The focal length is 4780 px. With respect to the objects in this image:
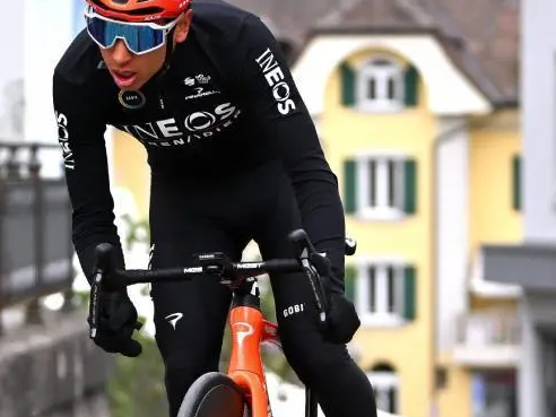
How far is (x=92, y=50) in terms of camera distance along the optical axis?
1284 centimetres

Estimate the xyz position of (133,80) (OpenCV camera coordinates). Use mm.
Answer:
(-370, -328, 12265)

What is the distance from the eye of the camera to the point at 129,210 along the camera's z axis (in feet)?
157

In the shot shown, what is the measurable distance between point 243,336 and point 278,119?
60cm

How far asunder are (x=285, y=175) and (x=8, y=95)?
3318cm

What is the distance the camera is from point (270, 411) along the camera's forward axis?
42.6 feet

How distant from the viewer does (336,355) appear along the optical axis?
44.1 feet

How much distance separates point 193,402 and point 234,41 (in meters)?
1.24

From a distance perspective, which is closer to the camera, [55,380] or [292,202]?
[292,202]

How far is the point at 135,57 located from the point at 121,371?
104 ft

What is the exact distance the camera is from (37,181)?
3164cm

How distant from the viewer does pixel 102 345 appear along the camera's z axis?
12.9 meters

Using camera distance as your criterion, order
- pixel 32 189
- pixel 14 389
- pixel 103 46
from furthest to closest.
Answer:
pixel 32 189
pixel 14 389
pixel 103 46

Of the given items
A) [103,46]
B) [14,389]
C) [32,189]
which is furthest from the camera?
[32,189]

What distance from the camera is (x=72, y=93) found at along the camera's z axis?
42.4 feet

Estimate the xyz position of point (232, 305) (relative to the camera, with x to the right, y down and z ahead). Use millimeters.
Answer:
(-126, 268, 13203)

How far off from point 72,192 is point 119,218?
28.7 metres

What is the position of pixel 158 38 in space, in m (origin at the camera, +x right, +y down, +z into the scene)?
(-0.30, -0.43, 12.17)

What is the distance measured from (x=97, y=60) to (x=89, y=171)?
0.55 meters

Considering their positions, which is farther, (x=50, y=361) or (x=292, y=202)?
(x=50, y=361)

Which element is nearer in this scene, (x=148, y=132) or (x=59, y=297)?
(x=148, y=132)

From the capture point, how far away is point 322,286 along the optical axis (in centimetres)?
1234

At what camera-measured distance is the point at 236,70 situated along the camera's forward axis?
1289cm
